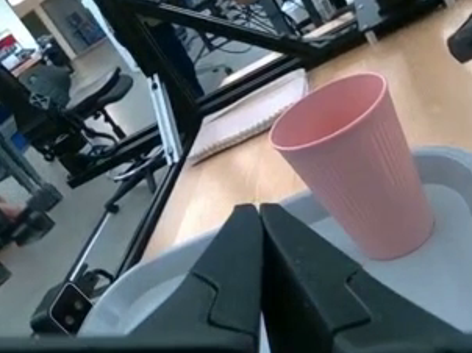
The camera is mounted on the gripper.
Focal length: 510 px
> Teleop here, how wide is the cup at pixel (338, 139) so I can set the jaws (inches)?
approx. 2.6 inches
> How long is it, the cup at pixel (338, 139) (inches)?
approx. 4.8 inches
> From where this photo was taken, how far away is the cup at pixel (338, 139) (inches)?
approx. 11.4 inches
